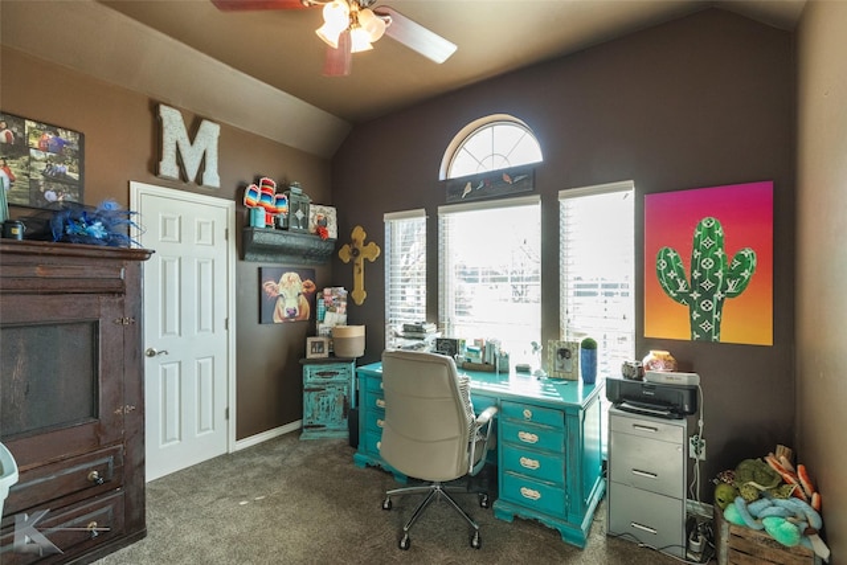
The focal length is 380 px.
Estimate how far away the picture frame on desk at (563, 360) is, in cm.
264.6
